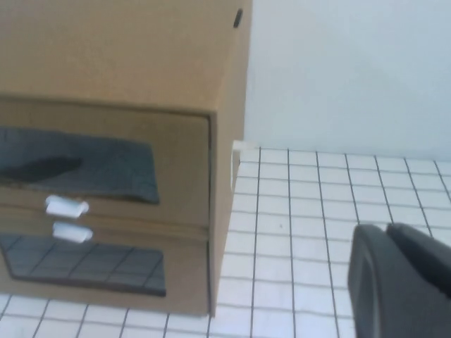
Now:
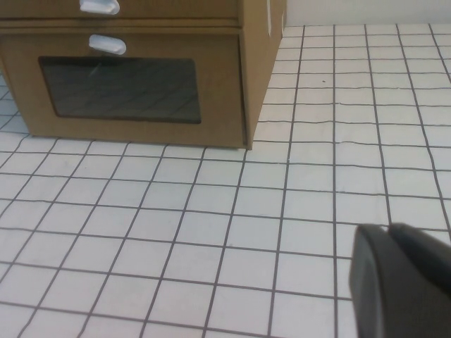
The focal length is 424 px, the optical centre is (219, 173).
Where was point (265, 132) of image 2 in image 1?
[227, 293]
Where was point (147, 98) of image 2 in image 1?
[111, 273]
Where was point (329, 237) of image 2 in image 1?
out of view
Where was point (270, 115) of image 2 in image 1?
[231, 269]
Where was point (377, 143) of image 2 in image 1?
[333, 315]
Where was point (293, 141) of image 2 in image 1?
[255, 306]
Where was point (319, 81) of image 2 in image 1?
[277, 225]
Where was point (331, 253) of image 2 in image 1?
out of view
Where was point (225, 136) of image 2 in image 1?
[189, 307]
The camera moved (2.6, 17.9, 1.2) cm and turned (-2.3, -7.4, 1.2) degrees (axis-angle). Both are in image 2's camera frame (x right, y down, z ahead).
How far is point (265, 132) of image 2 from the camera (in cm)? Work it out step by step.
Same point in image 1: (227, 293)
Lens distortion: small
Without the rotation = (227, 293) rotated by (2.3, 7.4, -1.2) degrees = (284, 275)
Parallax in y = 275 - 132 = 143 px
Pixels from centre = 275 - 173 = 102 px
Depth = (focal length × move down - pixels from centre × move ahead) / parallax = (424 × 17.9 - 102 × 1.2) / 143 = (7589.6 - 122.4) / 143 = 7467.2 / 143 = 52.2 cm
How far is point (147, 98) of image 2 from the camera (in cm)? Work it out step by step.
Same point in image 1: (111, 273)
Lens distortion: small
Without the rotation = (111, 273) rotated by (2.3, 7.4, -1.2) degrees = (170, 255)
Parallax in y = 255 - 98 = 157 px
Pixels from centre = 255 - 173 = 82 px
Depth = (focal length × move down - pixels from centre × move ahead) / parallax = (424 × 17.9 - 82 × 1.2) / 157 = (7589.6 - 98.4) / 157 = 7491.2 / 157 = 47.7 cm
